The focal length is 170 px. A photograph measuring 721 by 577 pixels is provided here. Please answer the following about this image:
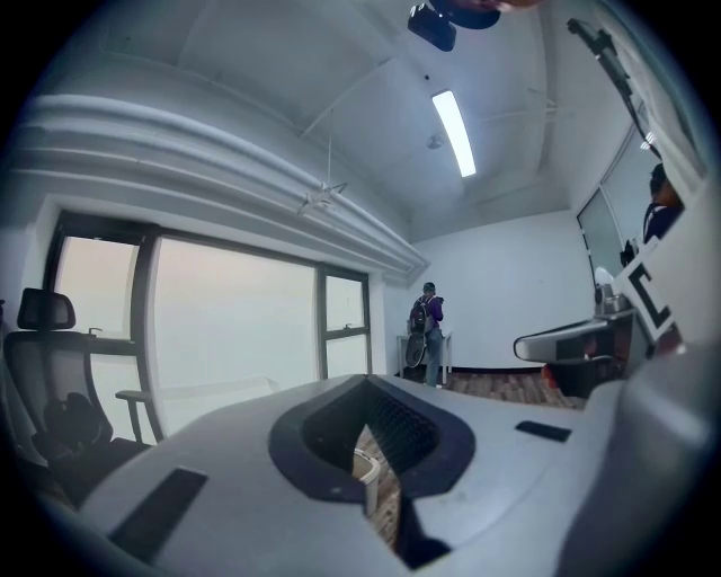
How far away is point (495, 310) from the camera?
2.333m

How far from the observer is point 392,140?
181.0cm

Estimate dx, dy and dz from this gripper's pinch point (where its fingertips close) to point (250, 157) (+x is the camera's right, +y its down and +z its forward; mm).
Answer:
(-641, -801, 597)

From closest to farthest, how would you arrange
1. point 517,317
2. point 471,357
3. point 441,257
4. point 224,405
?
point 224,405 → point 517,317 → point 471,357 → point 441,257

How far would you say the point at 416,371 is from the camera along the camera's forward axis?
9.531ft

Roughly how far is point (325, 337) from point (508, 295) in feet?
9.246

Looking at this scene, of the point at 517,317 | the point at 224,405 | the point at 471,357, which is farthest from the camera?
the point at 471,357

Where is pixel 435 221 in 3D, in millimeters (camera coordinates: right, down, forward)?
(1452, -1369, 3118)

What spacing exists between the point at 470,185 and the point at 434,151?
117.0cm

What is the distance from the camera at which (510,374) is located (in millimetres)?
2012

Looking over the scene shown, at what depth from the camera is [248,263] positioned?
1.426 meters

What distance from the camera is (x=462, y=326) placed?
2655 millimetres

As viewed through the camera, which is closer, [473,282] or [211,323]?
[211,323]

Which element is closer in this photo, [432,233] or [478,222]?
[478,222]

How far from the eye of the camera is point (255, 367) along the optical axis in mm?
1339

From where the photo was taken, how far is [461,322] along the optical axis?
105.19 inches

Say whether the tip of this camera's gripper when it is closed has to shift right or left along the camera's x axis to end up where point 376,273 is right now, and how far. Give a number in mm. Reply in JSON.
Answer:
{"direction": "right", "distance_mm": 212}

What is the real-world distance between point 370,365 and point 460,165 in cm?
308.5

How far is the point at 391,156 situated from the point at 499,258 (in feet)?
7.690

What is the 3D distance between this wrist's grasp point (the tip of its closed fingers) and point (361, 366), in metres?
2.637

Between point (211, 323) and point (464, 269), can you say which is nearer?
point (211, 323)

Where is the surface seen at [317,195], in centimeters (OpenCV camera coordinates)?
(-33.8, -69.6, 113.7)

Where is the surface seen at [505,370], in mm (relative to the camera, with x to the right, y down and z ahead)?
(2297, 1305, 2110)

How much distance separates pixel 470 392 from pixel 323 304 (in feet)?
7.375

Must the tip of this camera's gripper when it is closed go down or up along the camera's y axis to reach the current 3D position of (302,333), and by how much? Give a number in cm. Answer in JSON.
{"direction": "down", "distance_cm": 43.4}

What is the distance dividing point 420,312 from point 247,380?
2151 mm

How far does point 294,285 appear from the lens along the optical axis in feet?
5.928
